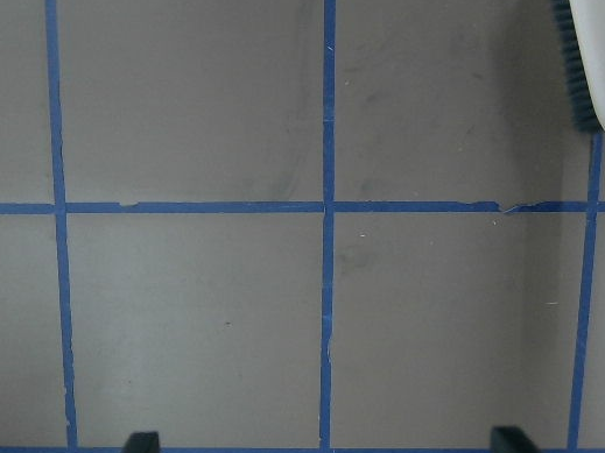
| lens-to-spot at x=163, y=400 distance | 50.8 cm. |
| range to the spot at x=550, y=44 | 48.0 cm. |
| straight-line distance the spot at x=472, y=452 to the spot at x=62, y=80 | 51.5 cm. |
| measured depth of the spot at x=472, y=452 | 52.0 cm. |
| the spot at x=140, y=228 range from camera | 49.0 cm. |
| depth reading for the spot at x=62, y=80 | 47.5 cm. |
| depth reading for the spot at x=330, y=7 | 47.3 cm. |
